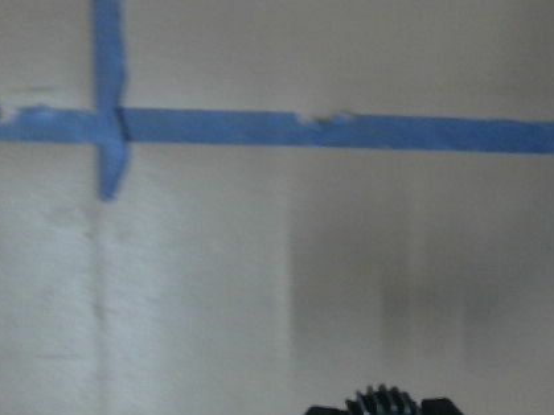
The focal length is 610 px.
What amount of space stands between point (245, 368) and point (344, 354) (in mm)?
31

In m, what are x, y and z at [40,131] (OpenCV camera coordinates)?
(-0.069, -0.022, 0.187)

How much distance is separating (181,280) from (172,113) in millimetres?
51

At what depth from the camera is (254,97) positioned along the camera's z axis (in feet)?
0.596

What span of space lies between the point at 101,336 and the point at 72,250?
0.028 m

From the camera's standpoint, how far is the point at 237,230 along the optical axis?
0.616ft

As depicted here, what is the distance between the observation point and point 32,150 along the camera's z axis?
0.188m

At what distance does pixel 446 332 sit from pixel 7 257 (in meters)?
0.137

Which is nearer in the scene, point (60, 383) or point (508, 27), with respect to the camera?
point (508, 27)

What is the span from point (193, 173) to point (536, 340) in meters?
0.119

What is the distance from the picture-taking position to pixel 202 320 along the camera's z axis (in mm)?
193

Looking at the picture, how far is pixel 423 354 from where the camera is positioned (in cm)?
19.0

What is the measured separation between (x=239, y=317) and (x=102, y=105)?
76 mm

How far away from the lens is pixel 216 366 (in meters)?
0.195

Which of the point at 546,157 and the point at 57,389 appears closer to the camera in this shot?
the point at 546,157

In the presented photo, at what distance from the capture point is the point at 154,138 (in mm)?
185

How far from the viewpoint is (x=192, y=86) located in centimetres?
18.2

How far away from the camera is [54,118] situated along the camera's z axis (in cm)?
18.7

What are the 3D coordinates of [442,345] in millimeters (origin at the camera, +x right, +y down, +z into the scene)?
(52, 44, 189)

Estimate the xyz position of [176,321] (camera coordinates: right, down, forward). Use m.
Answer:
(-0.031, 0.035, 0.193)
